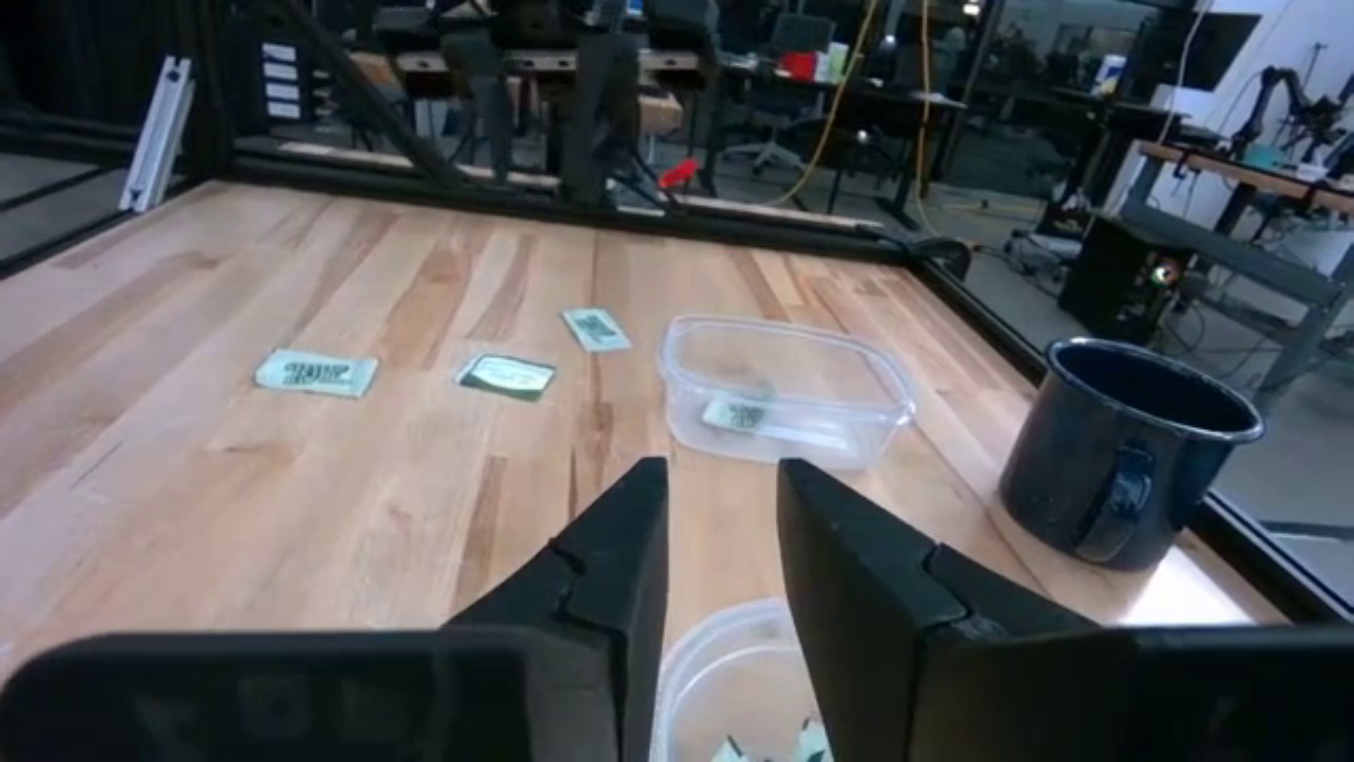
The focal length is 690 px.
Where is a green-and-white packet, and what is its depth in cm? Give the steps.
Location: (293, 371)
Opposite edges: (262, 368), (371, 379)
Size in the image = √((371 - 262)² + (379 - 368)²) = 110 px
Physical size ≈ 6.1 cm
Depth = focal length · physical size / size in the image = 690 · 6.1 / 110 = 38.3 cm
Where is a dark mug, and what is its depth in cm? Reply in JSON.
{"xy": [1135, 430], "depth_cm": 31.6}
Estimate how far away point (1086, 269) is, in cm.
334.9
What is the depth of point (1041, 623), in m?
0.060
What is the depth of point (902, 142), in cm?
403.8
